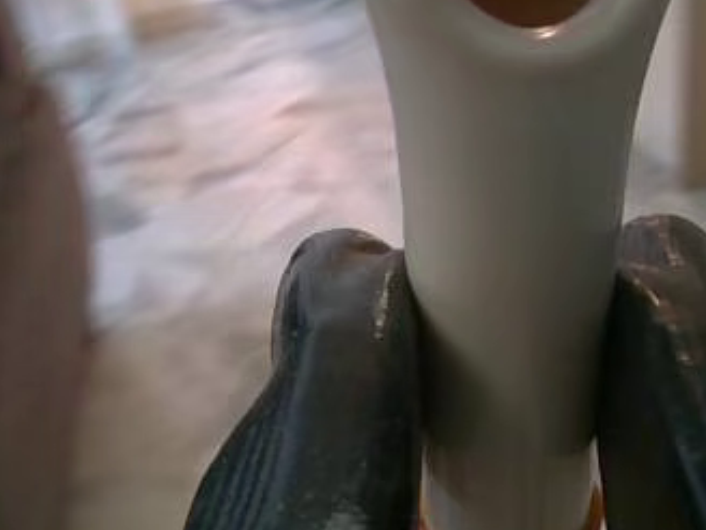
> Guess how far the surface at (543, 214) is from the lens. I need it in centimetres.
7.1 cm.
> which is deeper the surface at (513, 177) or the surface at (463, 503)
The surface at (463, 503).
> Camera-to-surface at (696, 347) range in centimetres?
7.0 cm.
